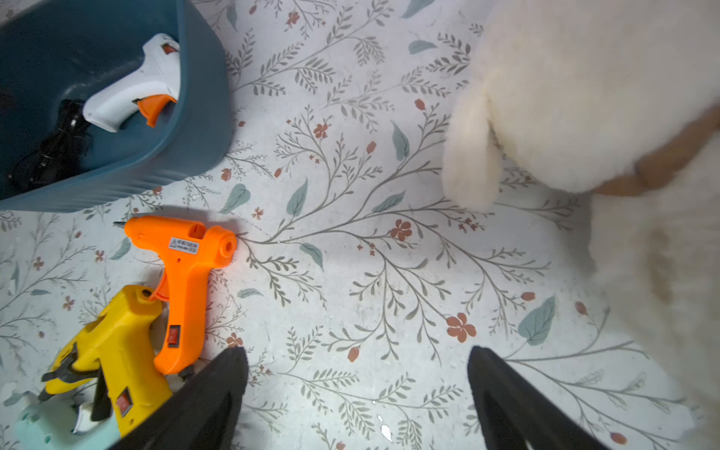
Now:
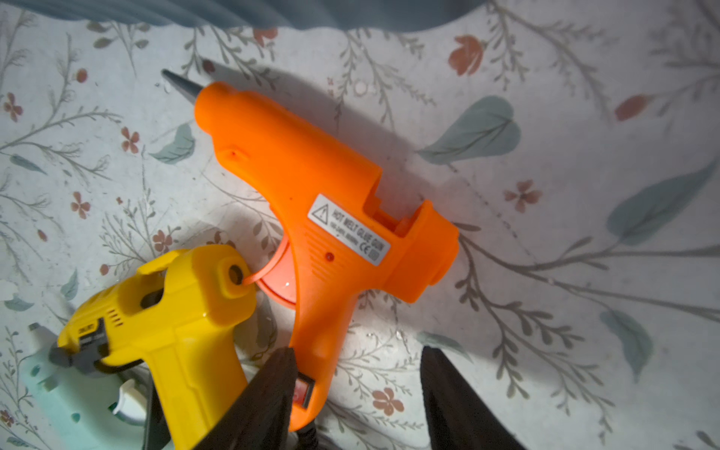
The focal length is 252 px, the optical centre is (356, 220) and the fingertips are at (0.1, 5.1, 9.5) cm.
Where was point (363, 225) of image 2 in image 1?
[188, 241]
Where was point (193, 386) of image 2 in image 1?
[120, 350]
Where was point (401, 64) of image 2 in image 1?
[206, 184]
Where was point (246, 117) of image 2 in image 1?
[143, 220]
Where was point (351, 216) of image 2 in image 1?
[184, 239]
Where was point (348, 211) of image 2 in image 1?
[182, 238]
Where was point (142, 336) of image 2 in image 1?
[96, 339]
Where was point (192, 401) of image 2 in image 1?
[119, 357]
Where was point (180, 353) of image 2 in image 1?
[114, 336]
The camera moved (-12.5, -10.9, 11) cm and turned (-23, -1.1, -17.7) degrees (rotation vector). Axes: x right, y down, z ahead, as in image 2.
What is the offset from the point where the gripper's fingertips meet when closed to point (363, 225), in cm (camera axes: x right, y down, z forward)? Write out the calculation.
In image 1: (188, 241)
Lens distortion: small
Without the rotation = (188, 241) rotated by (23, 1.1, 17.7) degrees = (198, 81)
Shift in x = 198 − 363 = -165 px
Pixels from centre = 198 − 356 = -158 px
Depth = (focal length × move right − pixels from centre × move ahead) ÷ shift = (252 × (-12.5) − (-158) × 11) ÷ (-165) = (-3150 − (-1738)) ÷ (-165) = -1412 ÷ (-165) = 8.6 cm
Right of the camera = (x − centre x) × depth ÷ focal length = (363 − 356) × 8.6 ÷ 252 = 0.2 cm
Down from the camera = (y − centre y) × depth ÷ focal length = (225 − 220) × 8.6 ÷ 252 = 0.2 cm
Offset = (right, down, depth) − fingertips = (0.2, 0.2, 8.6) − (0.1, 5.1, 9.5) = (0.1, -4.9, -0.9) cm
If I closed now, would that point be between the fingertips? no
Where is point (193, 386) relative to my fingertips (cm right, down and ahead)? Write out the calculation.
In image 1: (120, 350)
Lens distortion: small
Without the rotation = (120, 350) rotated by (23, 1.1, 17.7) degrees = (131, 171)
Shift in y = 171 − 386 = -215 px
Pixels from centre = 171 − 220 = -49 px
Depth = (focal length × move down − pixels from centre × move ahead) ÷ shift = (252 × (-10.9) − (-49) × 11) ÷ (-215) = (-2746.8 − (-539)) ÷ (-215) = -2207.8 ÷ (-215) = 10.3 cm
Right of the camera ≈ -6.7 cm
Down from the camera ≈ 6.3 cm
Offset = (right, down, depth) − fingertips = (-6.7, 6.3, 10.3) − (0.1, 5.1, 9.5) = (-6.8, 1.2, 0.8) cm
If I closed now, would that point be between the fingertips? no
